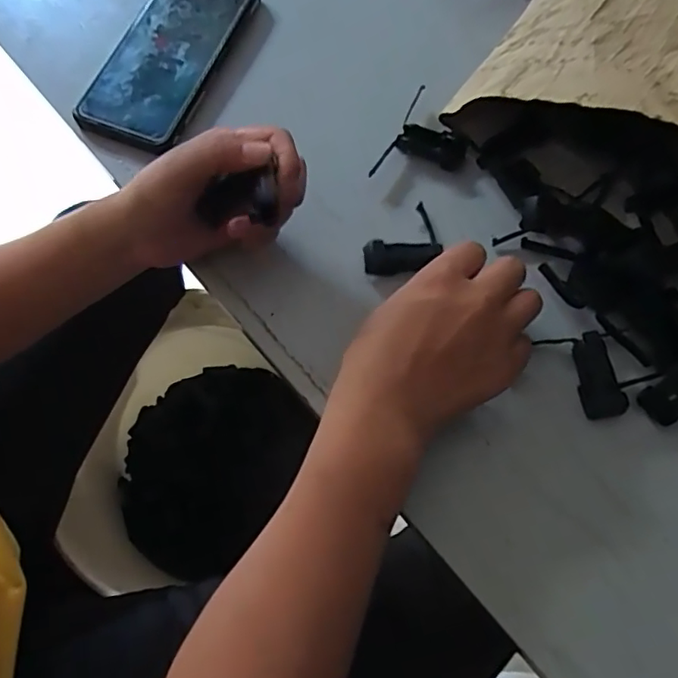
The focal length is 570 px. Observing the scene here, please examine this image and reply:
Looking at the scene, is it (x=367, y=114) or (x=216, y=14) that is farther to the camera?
(x=367, y=114)

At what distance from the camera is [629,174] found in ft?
1.23

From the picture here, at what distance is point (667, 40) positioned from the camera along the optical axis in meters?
0.33

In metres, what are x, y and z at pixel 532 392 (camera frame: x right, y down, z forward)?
(0.113, 0.030, 0.354)

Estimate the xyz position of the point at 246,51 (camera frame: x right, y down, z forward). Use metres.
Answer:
(-0.070, -0.218, 0.417)

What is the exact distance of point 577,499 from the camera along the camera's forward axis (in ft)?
1.15

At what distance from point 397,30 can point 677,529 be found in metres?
0.41

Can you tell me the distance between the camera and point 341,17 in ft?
1.46

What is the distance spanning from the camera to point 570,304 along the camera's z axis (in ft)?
1.19

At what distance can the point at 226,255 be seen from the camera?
0.36 metres

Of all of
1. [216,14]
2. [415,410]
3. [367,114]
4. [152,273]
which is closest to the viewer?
[415,410]

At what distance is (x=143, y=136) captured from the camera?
0.39m

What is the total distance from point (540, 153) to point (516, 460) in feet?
0.66

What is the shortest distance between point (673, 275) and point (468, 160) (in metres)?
0.14

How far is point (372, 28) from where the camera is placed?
1.517 ft

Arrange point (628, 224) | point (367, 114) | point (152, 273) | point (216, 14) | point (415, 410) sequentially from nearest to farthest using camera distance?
point (415, 410)
point (628, 224)
point (216, 14)
point (367, 114)
point (152, 273)

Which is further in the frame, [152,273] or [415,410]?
[152,273]

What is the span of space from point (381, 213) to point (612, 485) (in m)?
0.22

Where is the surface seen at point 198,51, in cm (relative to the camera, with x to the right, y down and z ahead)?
(-10.7, -22.0, 41.9)

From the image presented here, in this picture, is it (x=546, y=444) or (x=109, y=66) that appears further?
(x=109, y=66)

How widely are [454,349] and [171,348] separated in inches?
19.69

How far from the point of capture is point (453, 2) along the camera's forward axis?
0.48 meters

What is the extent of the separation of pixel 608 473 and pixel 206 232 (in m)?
0.28
